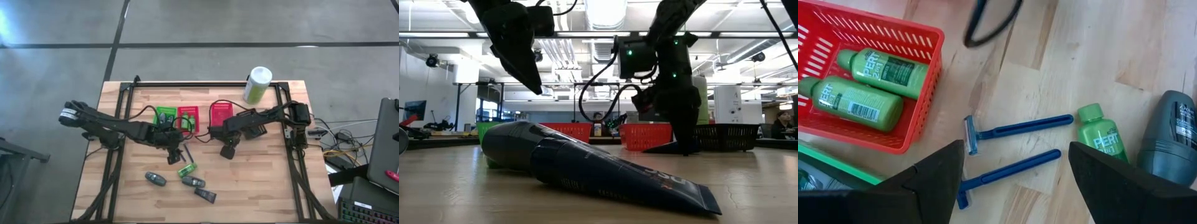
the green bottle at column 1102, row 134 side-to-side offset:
8.9 centimetres right
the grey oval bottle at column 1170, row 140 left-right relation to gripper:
right
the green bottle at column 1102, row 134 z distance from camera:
19.4 centimetres
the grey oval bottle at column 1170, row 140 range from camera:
18.2 centimetres
